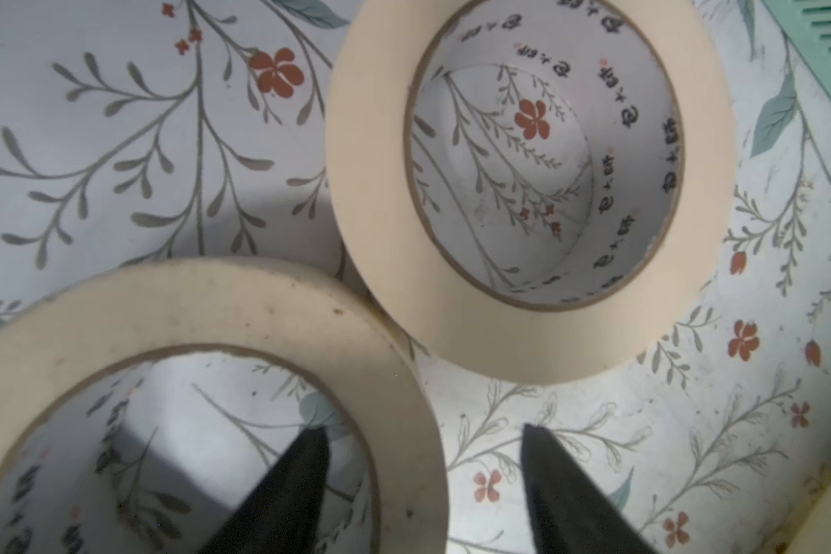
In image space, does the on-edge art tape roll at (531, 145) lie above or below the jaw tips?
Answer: Above.
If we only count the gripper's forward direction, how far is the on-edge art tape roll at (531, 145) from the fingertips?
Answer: 66 mm.
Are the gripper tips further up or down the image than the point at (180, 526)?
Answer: Up.
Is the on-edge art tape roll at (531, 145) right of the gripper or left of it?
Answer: Right.
